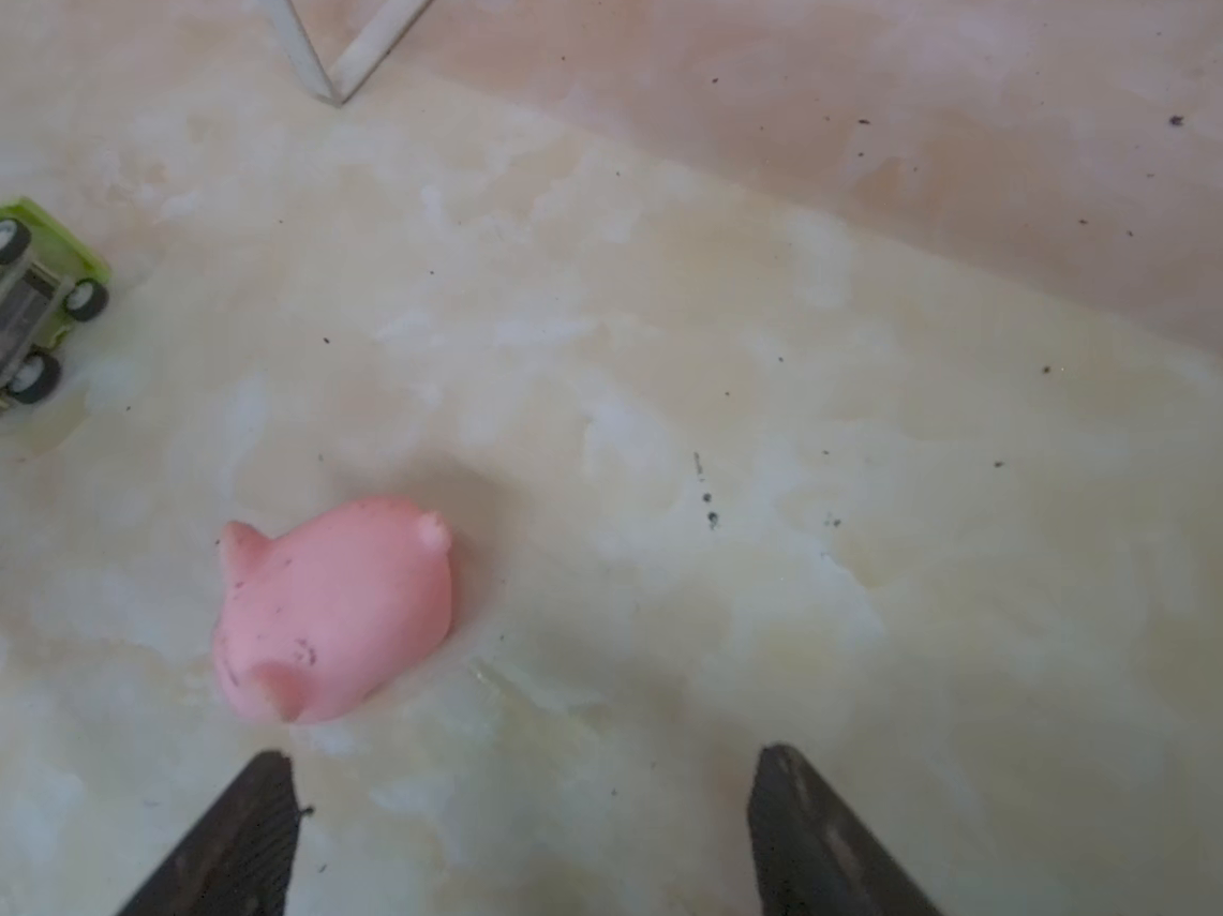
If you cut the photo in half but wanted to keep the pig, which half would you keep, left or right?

Left

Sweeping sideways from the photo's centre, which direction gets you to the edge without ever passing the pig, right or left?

Right

